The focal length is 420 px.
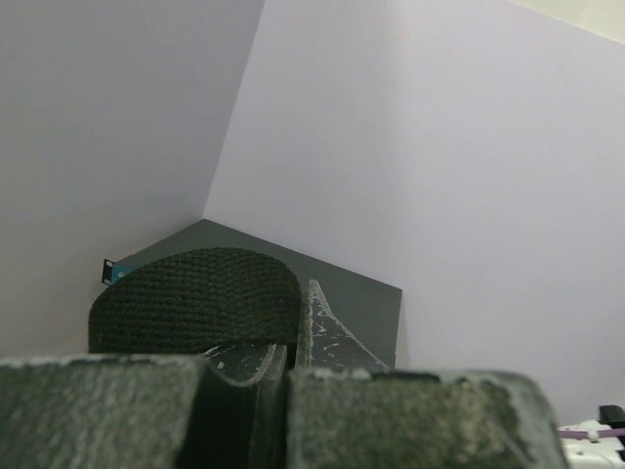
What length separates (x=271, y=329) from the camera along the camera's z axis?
96 mm

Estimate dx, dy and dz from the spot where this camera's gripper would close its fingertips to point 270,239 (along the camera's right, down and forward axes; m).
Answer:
(-0.086, -0.007, 0.746)

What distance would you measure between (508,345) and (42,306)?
80.6 centimetres

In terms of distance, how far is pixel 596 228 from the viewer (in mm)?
729

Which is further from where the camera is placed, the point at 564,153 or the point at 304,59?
the point at 304,59

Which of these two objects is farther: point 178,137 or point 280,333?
point 178,137

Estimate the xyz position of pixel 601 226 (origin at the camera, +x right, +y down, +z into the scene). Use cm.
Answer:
(50.8, -1.5, 72.6)

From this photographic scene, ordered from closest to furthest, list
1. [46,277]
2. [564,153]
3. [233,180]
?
[46,277]
[564,153]
[233,180]

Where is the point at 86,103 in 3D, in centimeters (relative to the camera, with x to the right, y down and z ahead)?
(-28.1, -16.3, 52.6)

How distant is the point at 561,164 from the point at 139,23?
2.288 feet

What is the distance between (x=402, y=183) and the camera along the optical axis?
2.625 feet

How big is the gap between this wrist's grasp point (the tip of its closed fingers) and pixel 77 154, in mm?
517

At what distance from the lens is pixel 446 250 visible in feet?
2.640

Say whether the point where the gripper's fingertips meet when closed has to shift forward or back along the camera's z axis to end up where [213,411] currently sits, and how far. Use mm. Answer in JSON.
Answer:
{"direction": "back", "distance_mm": 109}

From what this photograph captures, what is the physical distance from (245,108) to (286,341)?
81.1cm

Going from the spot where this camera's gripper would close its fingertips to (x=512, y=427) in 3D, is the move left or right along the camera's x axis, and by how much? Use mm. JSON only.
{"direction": "right", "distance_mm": 18}

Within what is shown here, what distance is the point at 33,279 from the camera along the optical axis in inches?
22.88

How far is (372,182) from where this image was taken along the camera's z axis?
81.5 centimetres

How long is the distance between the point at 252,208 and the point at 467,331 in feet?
1.645

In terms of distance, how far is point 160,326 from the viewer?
9.9 centimetres

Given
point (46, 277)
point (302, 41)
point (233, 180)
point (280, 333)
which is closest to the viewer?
point (280, 333)

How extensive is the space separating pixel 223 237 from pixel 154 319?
764 millimetres

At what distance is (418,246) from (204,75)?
497 mm

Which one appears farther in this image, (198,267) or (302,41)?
(302,41)

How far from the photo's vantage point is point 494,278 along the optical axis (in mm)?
792

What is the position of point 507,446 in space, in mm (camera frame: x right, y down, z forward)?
(14, 15, 30)

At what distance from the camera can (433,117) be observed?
2.501ft
